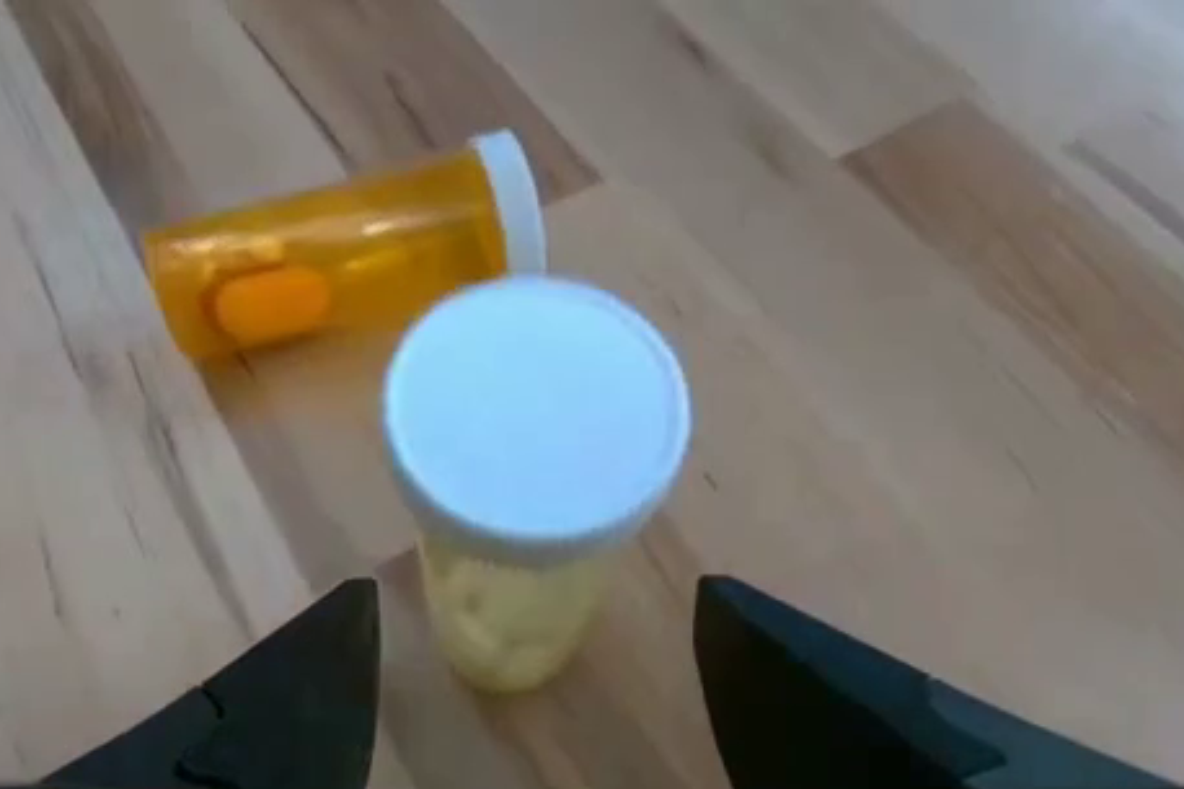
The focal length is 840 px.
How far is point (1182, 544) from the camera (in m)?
0.133
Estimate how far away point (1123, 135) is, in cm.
17.8
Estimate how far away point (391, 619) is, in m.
0.126
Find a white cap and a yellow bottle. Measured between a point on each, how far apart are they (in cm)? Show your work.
White cap: pixel (539, 397), depth ~ 7.1 cm
Yellow bottle: pixel (337, 257), depth ~ 14.0 cm
Gap in the image plane ~ 4.0 cm
Depth gap = 14.0 - 7.1 = 6.9 cm
Straight-line distance = sqrt(gap in the image plane**2 + depth gap**2) = sqrt(4.0**2 + 6.9**2) = 8.0 cm
